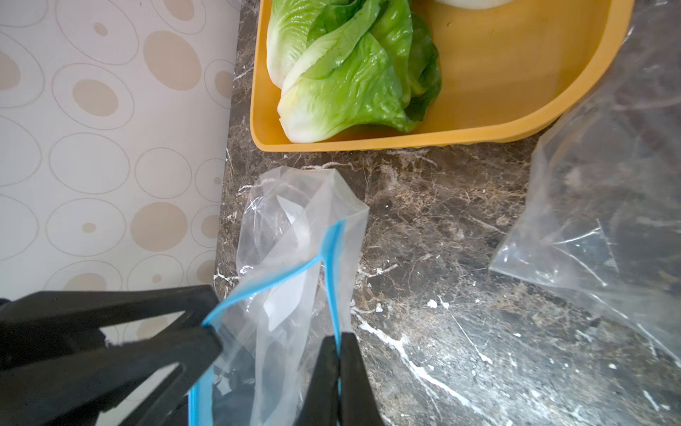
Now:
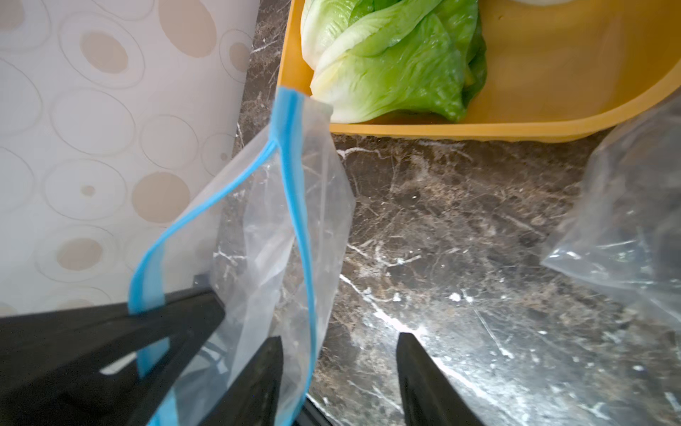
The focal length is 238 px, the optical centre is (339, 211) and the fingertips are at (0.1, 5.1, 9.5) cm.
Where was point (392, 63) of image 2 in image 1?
[340, 83]
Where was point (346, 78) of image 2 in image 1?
[304, 101]
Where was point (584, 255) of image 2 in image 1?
[527, 257]
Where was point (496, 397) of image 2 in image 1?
[479, 404]
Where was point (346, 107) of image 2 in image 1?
[308, 128]
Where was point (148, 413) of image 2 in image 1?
out of view
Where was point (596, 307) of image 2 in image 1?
[566, 305]
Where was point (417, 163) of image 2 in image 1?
[387, 172]
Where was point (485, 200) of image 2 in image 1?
[452, 203]
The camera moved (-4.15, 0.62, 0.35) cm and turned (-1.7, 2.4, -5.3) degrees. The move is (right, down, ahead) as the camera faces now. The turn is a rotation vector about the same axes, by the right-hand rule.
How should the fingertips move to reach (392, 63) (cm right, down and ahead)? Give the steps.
Same point in image 1: (340, 83)
Lens distortion: small
Corrected for the turn = (340, 83) rotated by (1.7, -2.4, 5.3) degrees = (342, 74)
Shift in x = 342 − 392 = -50 px
Pixels from centre = 342 − 339 = 3 px
Depth = (focal length × move right − pixels from centre × move ahead) / shift = (238 × (-4.15) − 3 × 0.35) / (-50) = (-987.7 − 1.05) / (-50) = -988.75 / (-50) = 19.8 cm
Right of the camera ≈ 4.4 cm
Down from the camera ≈ -11.5 cm
Offset = (right, down, depth) − fingertips = (4.4, -11.5, 19.8) − (0.1, 5.1, 9.5) = (4.3, -16.6, 10.3) cm
If I closed now, would that point be between the fingertips? no
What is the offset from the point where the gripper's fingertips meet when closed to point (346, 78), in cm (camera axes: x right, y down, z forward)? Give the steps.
Same point in image 1: (304, 101)
Lens distortion: small
Corrected for the turn = (304, 101) rotated by (1.7, -2.4, 5.3) degrees = (304, 88)
Shift in x = 304 − 346 = -42 px
Pixels from centre = 304 − 339 = -35 px
Depth = (focal length × move right − pixels from centre × move ahead) / shift = (238 × (-4.15) − (-35) × 0.35) / (-42) = (-987.7 − (-12.25)) / (-42) = -975.45 / (-42) = 23.2 cm
Right of the camera ≈ 0.7 cm
Down from the camera ≈ -12.0 cm
Offset = (right, down, depth) − fingertips = (0.7, -12.0, 23.2) − (0.1, 5.1, 9.5) = (0.6, -17.1, 13.7) cm
If I closed now, would that point be between the fingertips? no
